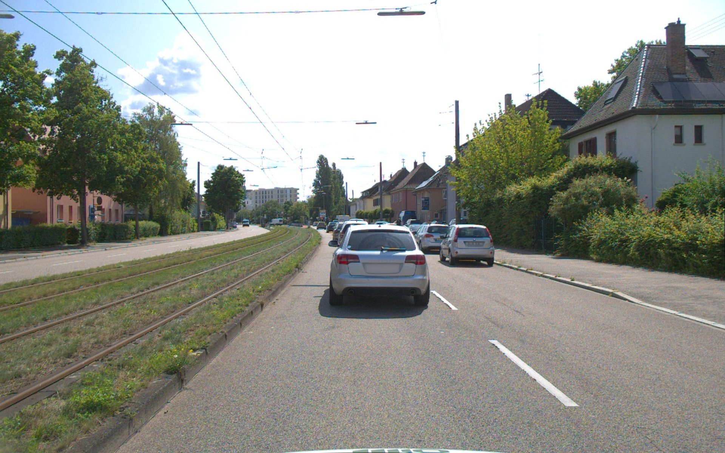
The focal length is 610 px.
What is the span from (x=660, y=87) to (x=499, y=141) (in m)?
13.4

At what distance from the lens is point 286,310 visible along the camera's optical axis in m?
10.6

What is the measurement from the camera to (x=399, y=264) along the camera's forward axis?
10307mm

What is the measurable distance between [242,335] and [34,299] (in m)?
5.45

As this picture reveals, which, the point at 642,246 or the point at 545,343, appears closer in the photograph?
the point at 545,343

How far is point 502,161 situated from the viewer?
131ft

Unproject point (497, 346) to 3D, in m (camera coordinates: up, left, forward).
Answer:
(-1.49, -1.64, 7.71)

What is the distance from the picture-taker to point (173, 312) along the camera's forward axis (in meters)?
9.50

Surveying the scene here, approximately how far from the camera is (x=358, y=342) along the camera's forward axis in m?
7.88

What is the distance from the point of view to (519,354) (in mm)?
7265

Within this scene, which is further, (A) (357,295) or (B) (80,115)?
(B) (80,115)

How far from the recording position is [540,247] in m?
31.4

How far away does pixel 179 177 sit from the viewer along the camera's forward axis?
75.3m

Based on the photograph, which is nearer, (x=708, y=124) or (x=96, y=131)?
(x=708, y=124)

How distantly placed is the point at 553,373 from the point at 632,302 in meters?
6.75

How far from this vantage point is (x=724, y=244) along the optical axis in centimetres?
1596

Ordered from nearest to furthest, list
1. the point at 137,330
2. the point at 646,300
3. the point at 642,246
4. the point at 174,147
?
the point at 137,330 < the point at 646,300 < the point at 642,246 < the point at 174,147

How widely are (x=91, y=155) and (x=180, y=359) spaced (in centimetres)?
3967

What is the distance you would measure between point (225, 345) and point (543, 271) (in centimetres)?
1353

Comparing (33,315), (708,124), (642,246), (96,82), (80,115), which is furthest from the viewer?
(96,82)

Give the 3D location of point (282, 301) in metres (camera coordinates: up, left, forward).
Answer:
(-1.47, 1.67, 11.87)

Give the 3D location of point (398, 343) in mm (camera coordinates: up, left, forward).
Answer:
(-1481, -384, 7858)

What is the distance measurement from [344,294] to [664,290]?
767 centimetres
